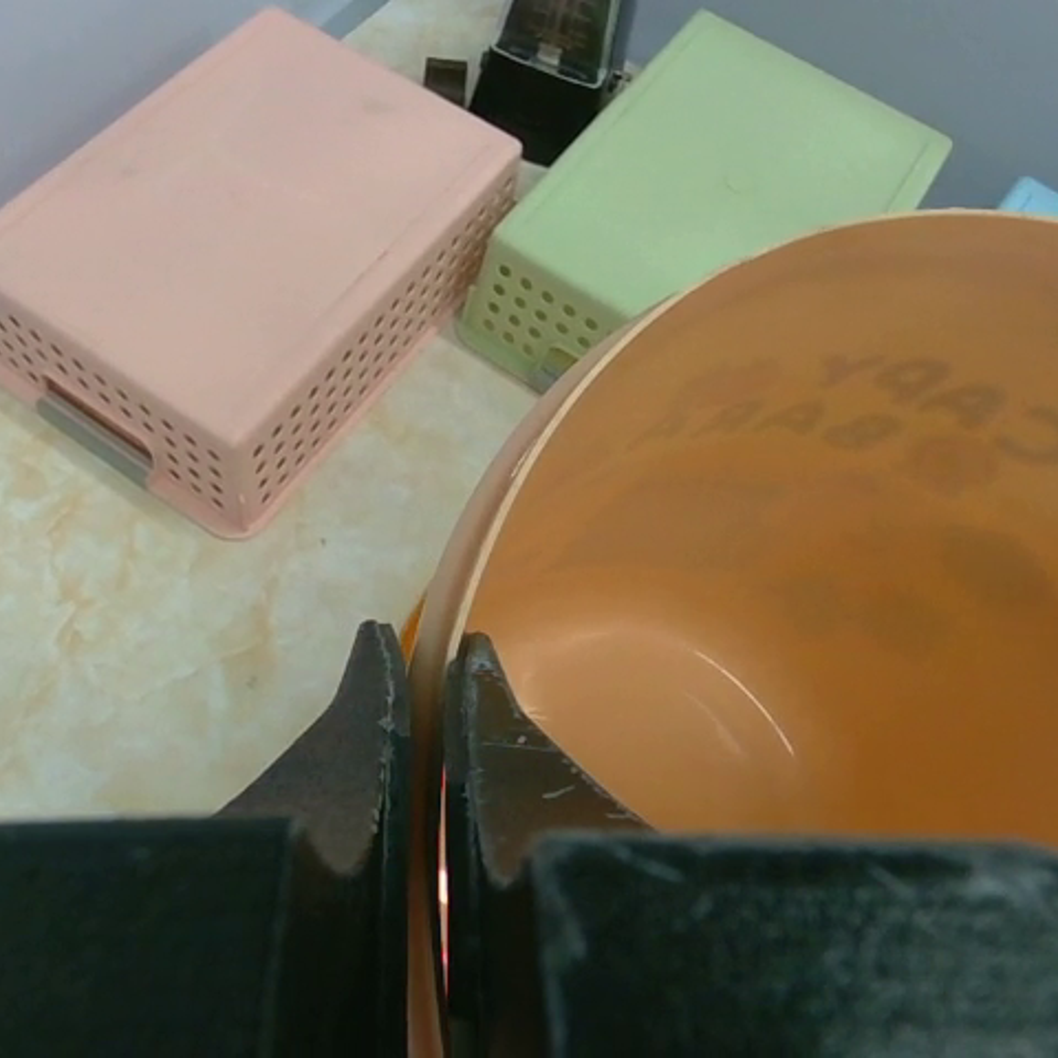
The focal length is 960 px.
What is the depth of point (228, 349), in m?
0.48
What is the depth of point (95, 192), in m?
0.51
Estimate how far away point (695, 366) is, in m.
0.19
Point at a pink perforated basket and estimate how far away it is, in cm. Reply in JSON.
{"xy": [214, 276], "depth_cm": 49.5}
